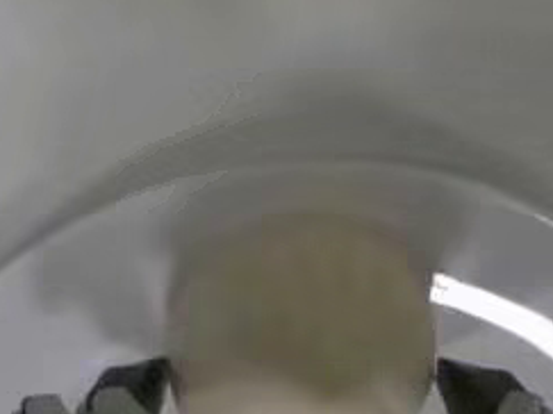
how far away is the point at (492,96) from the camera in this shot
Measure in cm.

26.7 cm

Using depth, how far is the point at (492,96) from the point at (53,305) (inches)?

6.5 in

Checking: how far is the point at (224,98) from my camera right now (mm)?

258 mm

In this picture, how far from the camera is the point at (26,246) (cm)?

24.6 cm

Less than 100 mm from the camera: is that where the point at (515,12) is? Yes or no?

no

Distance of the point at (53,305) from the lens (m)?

0.226 m

